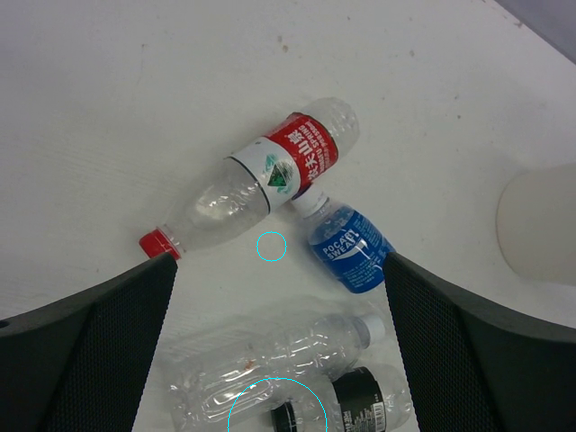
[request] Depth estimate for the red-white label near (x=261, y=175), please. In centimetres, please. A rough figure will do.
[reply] 29
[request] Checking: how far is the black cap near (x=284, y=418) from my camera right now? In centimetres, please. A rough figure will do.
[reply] 32
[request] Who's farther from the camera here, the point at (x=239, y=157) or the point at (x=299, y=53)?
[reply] point at (x=299, y=53)
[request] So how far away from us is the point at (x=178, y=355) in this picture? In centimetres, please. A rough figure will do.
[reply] 31
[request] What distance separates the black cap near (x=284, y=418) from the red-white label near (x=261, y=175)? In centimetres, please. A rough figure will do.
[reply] 22
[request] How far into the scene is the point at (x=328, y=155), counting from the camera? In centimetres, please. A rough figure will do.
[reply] 32
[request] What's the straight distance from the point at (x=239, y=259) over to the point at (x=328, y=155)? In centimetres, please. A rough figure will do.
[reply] 13
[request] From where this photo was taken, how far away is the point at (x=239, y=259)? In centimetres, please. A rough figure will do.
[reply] 34
